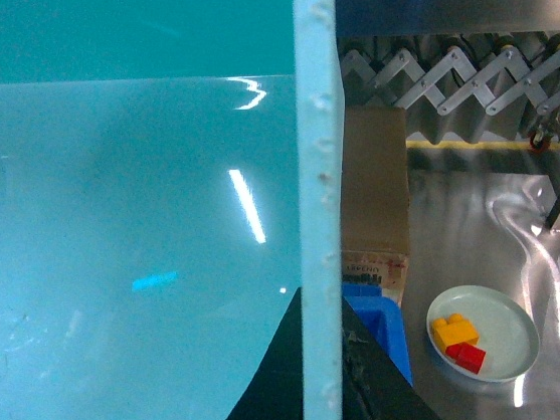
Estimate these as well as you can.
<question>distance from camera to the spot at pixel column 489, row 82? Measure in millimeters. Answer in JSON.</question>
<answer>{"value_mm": 959}</answer>
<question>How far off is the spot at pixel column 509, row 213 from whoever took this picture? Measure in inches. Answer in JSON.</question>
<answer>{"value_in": 37.5}</answer>
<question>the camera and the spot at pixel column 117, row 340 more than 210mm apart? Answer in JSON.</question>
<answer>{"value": false}</answer>
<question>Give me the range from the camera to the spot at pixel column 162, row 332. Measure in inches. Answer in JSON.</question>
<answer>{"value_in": 6.3}</answer>
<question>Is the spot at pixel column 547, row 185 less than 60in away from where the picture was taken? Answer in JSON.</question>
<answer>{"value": true}</answer>
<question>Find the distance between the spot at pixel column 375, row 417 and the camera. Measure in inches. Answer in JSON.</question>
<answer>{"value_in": 2.5}</answer>
